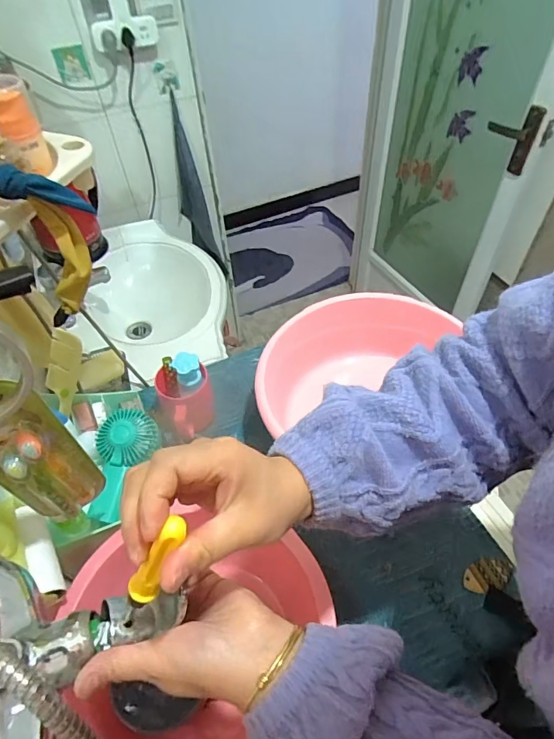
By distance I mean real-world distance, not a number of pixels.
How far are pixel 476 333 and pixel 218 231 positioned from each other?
126.6 centimetres

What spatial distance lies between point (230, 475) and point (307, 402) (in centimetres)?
54.8

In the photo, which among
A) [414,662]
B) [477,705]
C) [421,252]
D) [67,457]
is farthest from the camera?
[421,252]

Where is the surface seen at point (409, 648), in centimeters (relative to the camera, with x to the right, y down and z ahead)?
(15.5, 32.8, 48.7)

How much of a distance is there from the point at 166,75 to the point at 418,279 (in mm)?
1045

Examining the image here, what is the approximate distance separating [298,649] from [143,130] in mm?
1259

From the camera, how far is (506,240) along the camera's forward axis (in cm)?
127.3

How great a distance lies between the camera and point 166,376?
0.675 metres

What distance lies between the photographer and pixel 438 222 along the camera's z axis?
1.415 metres

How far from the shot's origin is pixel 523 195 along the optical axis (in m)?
1.151

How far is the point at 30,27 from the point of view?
38.43 inches

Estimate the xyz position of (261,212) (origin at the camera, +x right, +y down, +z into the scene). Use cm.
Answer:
(-8.7, -86.5, 250.9)

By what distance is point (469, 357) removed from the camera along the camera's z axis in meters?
0.321

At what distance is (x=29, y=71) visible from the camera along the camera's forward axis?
3.267 feet

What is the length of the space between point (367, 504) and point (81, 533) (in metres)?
0.381

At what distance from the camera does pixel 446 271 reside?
1.610 meters

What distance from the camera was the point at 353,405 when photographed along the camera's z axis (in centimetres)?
29.8

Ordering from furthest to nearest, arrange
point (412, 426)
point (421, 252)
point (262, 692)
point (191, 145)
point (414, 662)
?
1. point (421, 252)
2. point (191, 145)
3. point (414, 662)
4. point (412, 426)
5. point (262, 692)

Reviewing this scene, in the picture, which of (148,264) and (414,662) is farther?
(148,264)

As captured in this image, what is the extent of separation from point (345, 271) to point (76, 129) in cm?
139.7

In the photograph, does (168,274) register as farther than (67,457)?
Yes

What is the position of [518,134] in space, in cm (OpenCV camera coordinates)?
(54.9, -52.8, 103.8)

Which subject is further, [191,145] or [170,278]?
[191,145]
